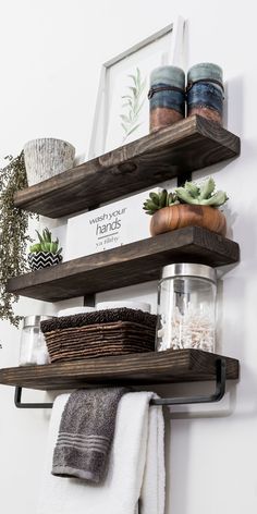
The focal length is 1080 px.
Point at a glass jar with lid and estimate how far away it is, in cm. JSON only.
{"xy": [186, 307], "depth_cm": 194.0}
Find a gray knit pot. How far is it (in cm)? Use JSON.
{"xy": [47, 158], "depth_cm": 235.6}
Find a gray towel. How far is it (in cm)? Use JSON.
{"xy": [86, 433], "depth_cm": 199.4}
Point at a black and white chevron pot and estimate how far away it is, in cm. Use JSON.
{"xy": [43, 259], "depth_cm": 230.4}
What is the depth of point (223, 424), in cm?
191.9
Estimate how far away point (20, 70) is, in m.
2.79
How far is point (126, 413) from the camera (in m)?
1.97
